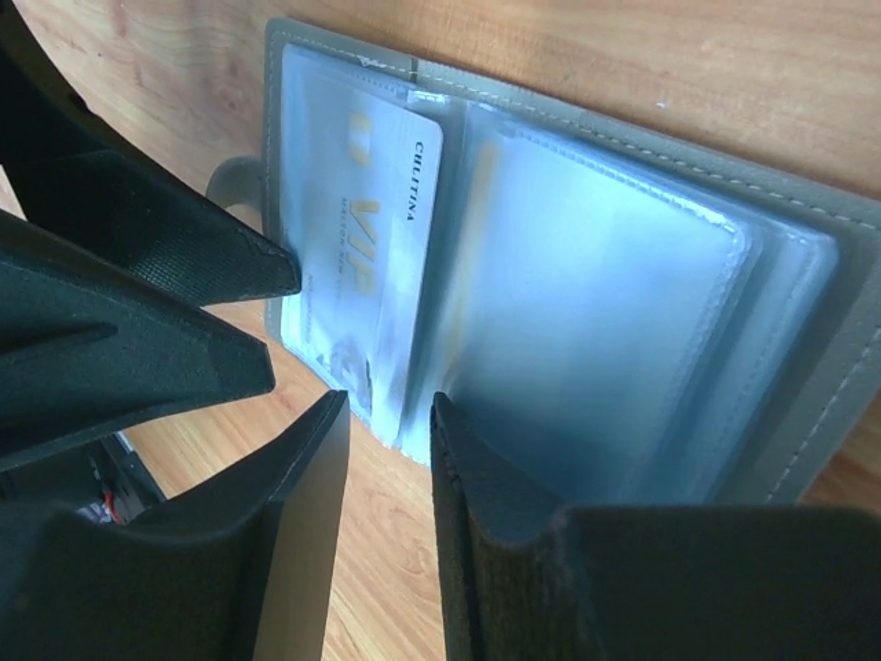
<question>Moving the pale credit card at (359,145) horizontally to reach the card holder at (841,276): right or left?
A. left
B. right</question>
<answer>B</answer>
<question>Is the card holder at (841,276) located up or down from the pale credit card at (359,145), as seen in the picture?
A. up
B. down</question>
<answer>B</answer>
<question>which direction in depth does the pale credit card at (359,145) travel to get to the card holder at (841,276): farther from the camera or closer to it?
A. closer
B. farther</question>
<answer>A</answer>
